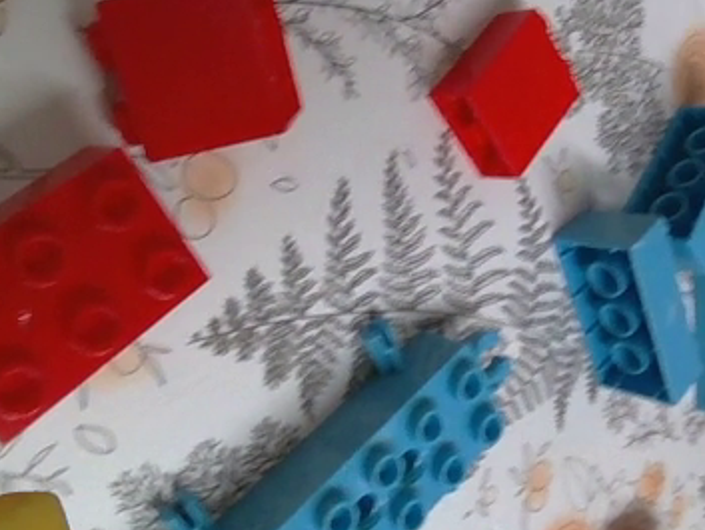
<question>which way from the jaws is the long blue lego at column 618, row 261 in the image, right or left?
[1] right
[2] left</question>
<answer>1</answer>
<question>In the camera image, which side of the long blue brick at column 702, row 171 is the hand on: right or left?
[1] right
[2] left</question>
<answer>2</answer>
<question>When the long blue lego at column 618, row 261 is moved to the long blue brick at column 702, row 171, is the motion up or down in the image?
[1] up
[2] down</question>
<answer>1</answer>
